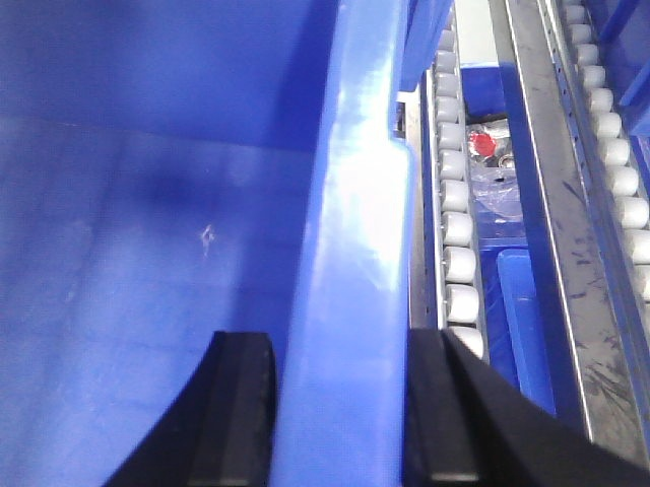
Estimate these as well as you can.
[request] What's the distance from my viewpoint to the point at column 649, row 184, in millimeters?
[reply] Somewhere near 477 mm.
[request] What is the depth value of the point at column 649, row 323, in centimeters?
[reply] I'd say 36.9 cm.
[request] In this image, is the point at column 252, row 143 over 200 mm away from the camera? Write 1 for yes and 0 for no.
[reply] 1
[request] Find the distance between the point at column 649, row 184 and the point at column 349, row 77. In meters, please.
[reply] My estimate is 0.468 m.
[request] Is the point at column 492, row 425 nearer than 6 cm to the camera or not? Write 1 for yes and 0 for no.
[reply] 0
